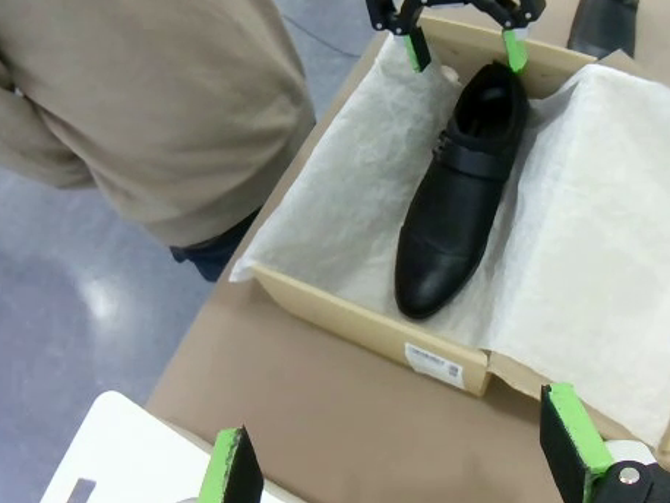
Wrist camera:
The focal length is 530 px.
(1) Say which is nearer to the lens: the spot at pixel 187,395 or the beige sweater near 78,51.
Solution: The beige sweater near 78,51
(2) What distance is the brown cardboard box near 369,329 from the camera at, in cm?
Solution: Around 42.4 cm
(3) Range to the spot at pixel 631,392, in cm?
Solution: Around 39.7 cm
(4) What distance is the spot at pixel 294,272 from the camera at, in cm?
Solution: Around 48.2 cm
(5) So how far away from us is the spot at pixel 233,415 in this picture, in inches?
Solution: Around 19.9 in
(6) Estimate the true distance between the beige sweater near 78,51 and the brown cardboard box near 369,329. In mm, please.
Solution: Around 383 mm
